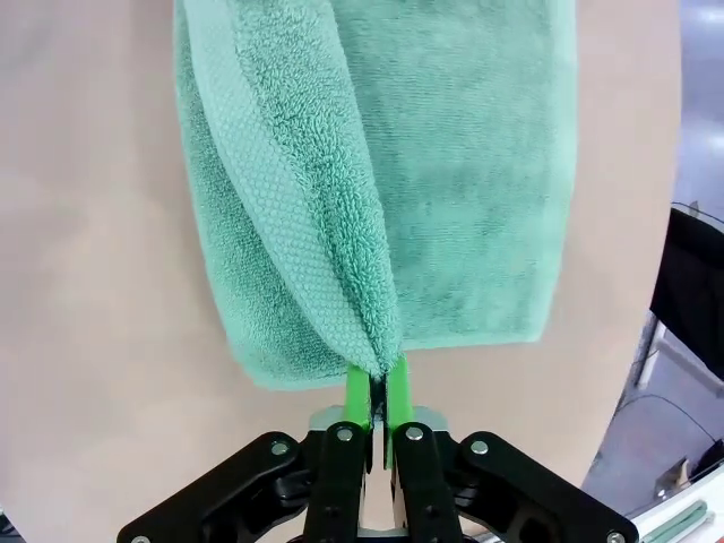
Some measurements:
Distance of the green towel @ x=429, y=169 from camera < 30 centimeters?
Yes.

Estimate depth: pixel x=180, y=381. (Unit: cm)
21.9 centimeters.

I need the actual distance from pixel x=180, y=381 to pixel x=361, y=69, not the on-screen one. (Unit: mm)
194 millimeters.

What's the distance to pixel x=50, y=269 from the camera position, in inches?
7.2 inches.

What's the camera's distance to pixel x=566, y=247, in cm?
22.9 centimeters.

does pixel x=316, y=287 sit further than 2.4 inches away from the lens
Yes.

